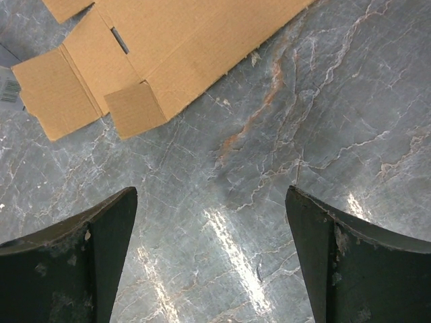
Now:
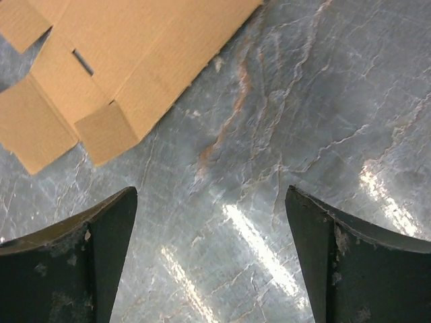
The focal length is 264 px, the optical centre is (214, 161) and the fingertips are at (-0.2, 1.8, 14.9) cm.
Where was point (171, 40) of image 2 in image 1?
[213, 30]
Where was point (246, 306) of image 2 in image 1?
[247, 295]
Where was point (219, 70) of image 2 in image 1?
[254, 64]
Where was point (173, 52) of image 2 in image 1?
[213, 42]
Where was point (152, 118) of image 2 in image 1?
[183, 100]
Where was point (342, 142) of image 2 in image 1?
[362, 144]
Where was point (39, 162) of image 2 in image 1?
[60, 130]
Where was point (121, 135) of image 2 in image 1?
[150, 113]
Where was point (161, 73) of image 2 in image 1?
[199, 60]
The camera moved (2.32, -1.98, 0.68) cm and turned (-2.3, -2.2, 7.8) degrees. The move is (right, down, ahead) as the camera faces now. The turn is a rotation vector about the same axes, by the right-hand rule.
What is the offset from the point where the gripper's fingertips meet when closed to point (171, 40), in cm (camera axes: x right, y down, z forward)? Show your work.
In image 1: (213, 30)
Lens distortion: small
Without the rotation = (213, 30) rotated by (2.3, 2.2, -7.8) degrees = (204, 17)
Parallax in x = 204 - 171 = 33 px
Pixels from centre = 204 - 214 = -10 px
Depth = (focal length × move right - pixels from centre × move ahead) / parallax = (264 × 2.32 - (-10) × 0.68) / 33 = (612.48 - (-6.8)) / 33 = 619.28 / 33 = 18.8 cm
Right of the camera = (x - centre x) × depth / focal length = (171 - 214) × 18.8 / 264 = -3.1 cm
Down from the camera = (y - centre y) × depth / focal length = (40 - 161) × 18.8 / 264 = -8.6 cm
Offset = (right, down, depth) - fingertips = (-3.1, -8.6, 18.8) - (-0.2, 1.8, 14.9) = (-2.9, -10.4, 3.9) cm
Between the fingers? no
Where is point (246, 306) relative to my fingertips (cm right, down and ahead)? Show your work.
In image 1: (247, 295)
Lens distortion: small
Without the rotation = (247, 295) rotated by (2.3, 2.2, -7.8) degrees = (274, 277)
Parallax in y = 277 - 306 = -29 px
Pixels from centre = 277 - 161 = 116 px
Depth = (focal length × move down - pixels from centre × move ahead) / parallax = (264 × (-1.98) - 116 × 0.68) / (-29) = (-522.72 - 78.88) / (-29) = -601.6 / (-29) = 20.7 cm
Right of the camera = (x - centre x) × depth / focal length = (246 - 214) × 20.7 / 264 = 2.5 cm
Down from the camera = (y - centre y) × depth / focal length = (306 - 161) × 20.7 / 264 = 11.4 cm
Offset = (right, down, depth) - fingertips = (2.5, 11.4, 20.7) - (-0.2, 1.8, 14.9) = (2.7, 9.6, 5.8) cm
Between the fingers? no
